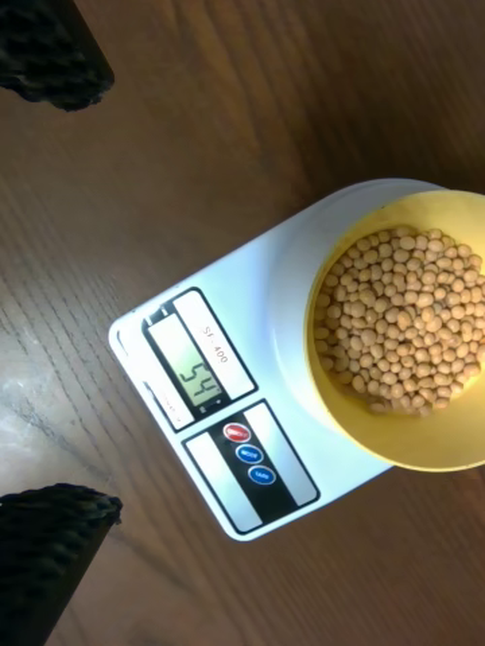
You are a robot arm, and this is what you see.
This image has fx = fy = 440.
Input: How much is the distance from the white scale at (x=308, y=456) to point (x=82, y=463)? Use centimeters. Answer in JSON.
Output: {"answer_cm": 13.7}
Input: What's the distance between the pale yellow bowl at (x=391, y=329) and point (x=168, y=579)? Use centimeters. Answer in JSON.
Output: {"answer_cm": 21.0}
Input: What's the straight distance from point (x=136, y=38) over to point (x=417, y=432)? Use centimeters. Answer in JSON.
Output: {"answer_cm": 26.2}
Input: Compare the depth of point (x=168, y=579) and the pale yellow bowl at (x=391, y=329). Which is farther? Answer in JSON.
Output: {"answer": "point (x=168, y=579)"}
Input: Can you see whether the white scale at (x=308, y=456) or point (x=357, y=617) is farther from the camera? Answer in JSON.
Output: {"answer": "point (x=357, y=617)"}
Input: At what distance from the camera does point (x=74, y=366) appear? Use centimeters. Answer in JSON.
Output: {"answer_cm": 26.3}
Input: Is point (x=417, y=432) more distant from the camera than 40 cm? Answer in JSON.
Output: {"answer": false}
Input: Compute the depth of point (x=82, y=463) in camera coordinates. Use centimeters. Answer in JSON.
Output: {"answer_cm": 27.1}
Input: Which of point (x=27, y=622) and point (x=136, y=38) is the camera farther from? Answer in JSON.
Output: {"answer": "point (x=136, y=38)"}
